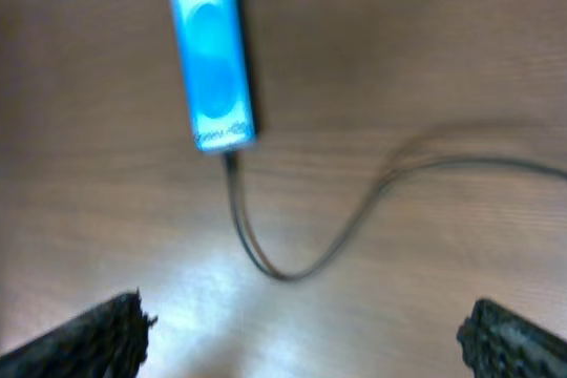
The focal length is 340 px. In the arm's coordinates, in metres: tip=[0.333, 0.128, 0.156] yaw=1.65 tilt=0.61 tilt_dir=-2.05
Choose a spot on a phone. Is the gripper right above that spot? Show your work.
Phone: pixel (208, 22)
Where the gripper would land: (430, 214)
Offset right in the picture ≈ -0.197 m
Offset up in the picture ≈ 0.157 m
Picture right, in the arm's axes = (cos(yaw), sin(yaw)) = (cos(1.65), sin(1.65)) = (-0.079, 0.997)
Picture up, in the arm's axes = (-sin(yaw), cos(yaw)) = (-0.997, -0.079)
Move = offset right × picture right + offset up × picture up = -0.197 × (-0.079, 0.997) + 0.157 × (-0.997, -0.079) = (-0.141, -0.209) m
Goal = tip + move = (0.333, 0.128) + (-0.141, -0.209) = (0.192, -0.081) m
Distance to move = √((-0.141)² + (-0.209)²) = 0.252 m
Lined up (within 0.02 m)? 0.252 ≥ 0.02, so no
